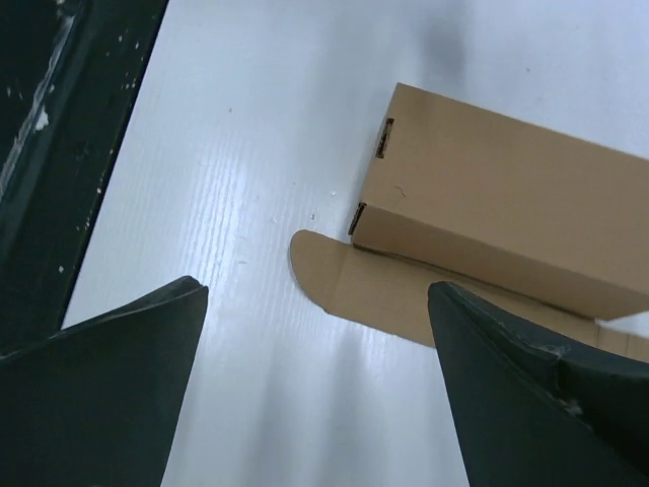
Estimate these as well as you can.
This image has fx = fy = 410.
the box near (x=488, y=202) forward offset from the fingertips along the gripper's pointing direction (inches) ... 3.4
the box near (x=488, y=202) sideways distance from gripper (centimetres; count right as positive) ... 9.9
